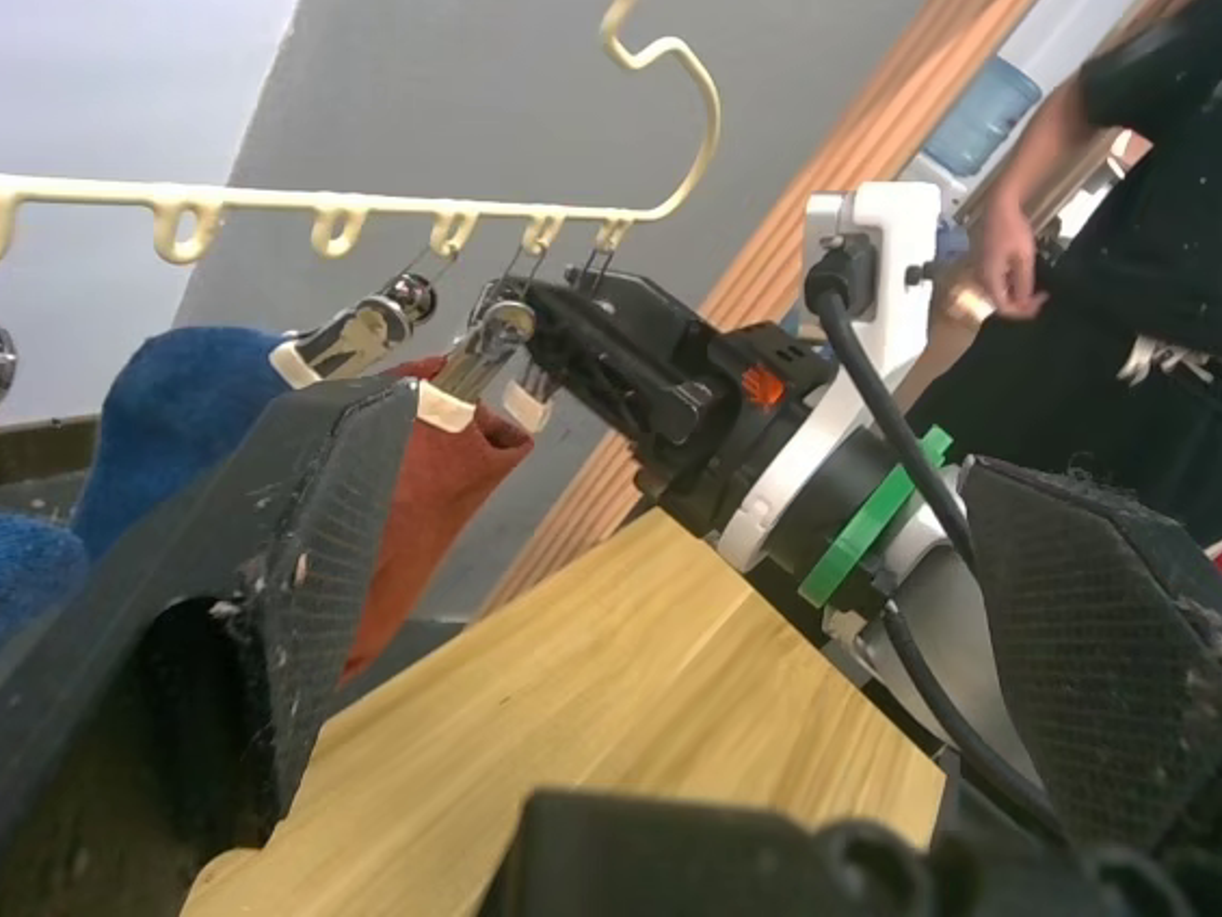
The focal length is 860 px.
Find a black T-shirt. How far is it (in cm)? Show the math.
Location: (1203, 251)
Edges: (1188, 5), (1188, 347)
Size in the image = 347 - 5 = 342 px
Real size ≈ 37.4 cm
Distance from the camera = focal length × real size / size in the image = 860 × 37.4 / 342 = 94.0 cm
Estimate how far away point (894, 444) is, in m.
0.188
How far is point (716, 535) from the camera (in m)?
0.234
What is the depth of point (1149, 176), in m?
0.923
